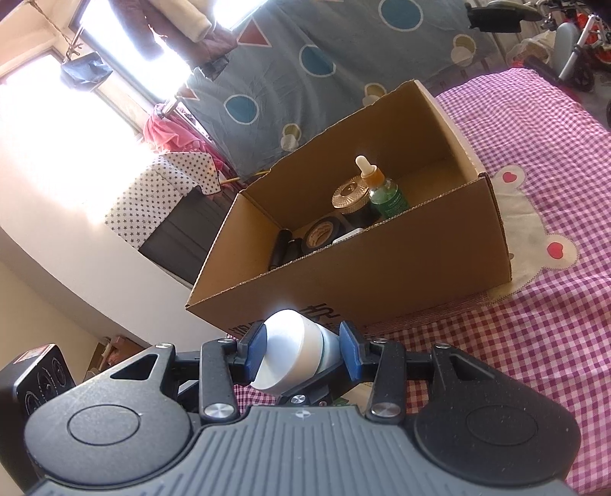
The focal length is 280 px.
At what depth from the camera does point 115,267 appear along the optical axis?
82.6 centimetres

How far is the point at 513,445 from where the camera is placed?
36 millimetres

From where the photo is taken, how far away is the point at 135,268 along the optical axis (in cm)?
89.1

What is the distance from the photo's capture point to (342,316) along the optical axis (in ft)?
0.800

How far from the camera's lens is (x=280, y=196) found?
1.342ft

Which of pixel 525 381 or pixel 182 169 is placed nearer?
pixel 525 381

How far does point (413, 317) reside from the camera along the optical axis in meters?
0.223

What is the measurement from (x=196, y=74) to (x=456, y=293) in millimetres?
1740

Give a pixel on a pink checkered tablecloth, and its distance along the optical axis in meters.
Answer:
(535, 324), 0.146 meters

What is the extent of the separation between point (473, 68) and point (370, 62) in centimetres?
56.4

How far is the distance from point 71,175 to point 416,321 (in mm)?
1950

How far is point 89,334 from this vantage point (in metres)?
1.092

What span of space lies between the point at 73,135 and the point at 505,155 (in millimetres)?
2184

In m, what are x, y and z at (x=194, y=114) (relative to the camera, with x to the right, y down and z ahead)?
(-0.670, -0.908, 1.516)

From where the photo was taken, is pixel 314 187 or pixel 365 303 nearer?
pixel 365 303

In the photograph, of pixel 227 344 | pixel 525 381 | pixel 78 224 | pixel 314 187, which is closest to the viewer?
pixel 227 344

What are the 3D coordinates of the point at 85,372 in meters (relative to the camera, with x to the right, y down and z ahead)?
(-1.059, 0.543, 1.013)

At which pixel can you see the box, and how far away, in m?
(382, 267), 0.184 m

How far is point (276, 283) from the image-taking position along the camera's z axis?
0.712 feet
